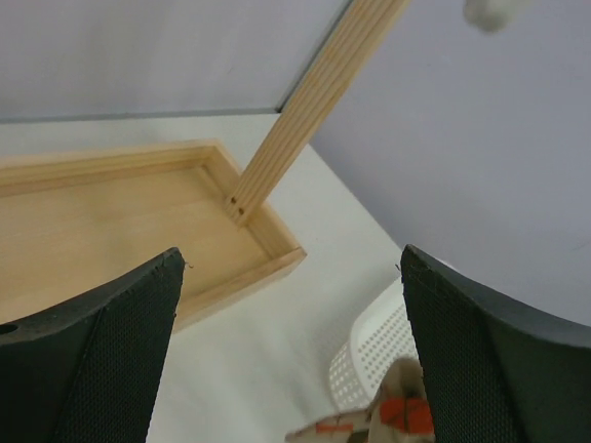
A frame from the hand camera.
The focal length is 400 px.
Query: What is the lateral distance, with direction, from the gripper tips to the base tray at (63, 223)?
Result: 25.8 centimetres left, more or less.
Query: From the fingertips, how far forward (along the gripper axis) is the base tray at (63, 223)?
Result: Around 19.2 centimetres to go.
